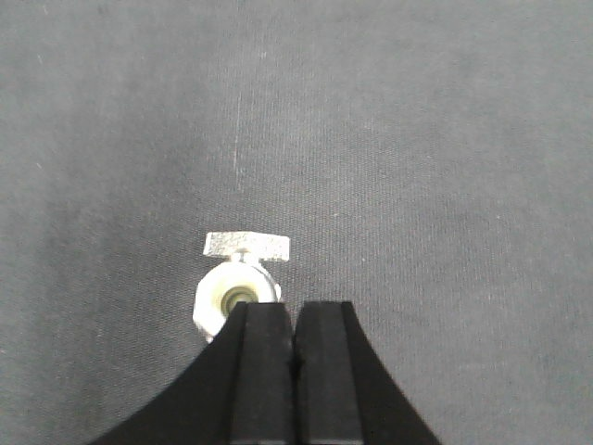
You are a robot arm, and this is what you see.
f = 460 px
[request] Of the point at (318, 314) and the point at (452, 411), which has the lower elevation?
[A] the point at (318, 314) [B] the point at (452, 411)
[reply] B
